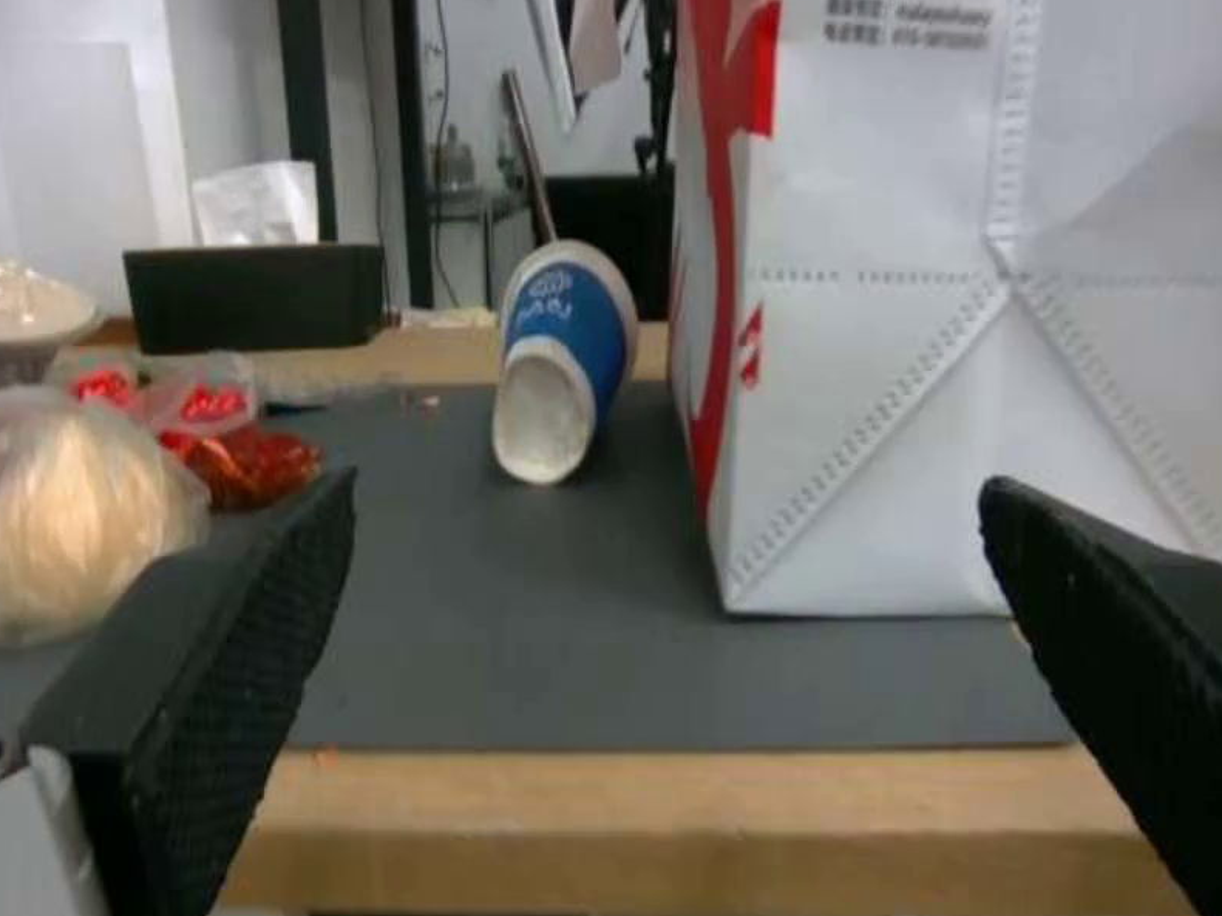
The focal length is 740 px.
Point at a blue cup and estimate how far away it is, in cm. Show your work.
Pixel: (560, 356)
Edge pixels: (556, 482), (575, 242)
Apparent size = √((575 − 556)² + (482 − 242)²) = 241 px
Real size ≈ 13.4 cm
Depth = focal length × real size / apparent size = 740 × 13.4 / 241 = 41.1 cm
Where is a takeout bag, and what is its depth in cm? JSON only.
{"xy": [969, 289], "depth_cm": 24.7}
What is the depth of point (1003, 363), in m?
0.25
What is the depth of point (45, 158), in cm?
76.9
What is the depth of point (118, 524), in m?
0.30
